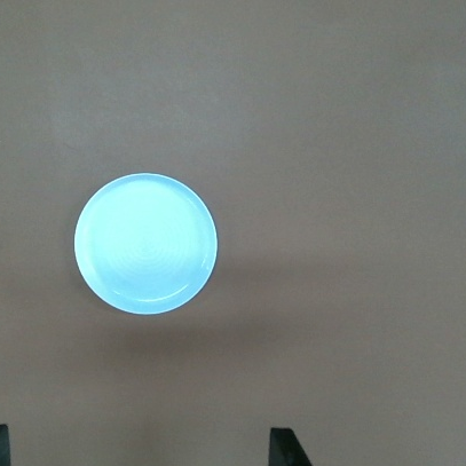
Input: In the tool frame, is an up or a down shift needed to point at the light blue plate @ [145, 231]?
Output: up
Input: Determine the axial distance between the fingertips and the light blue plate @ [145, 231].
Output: 43.0 centimeters
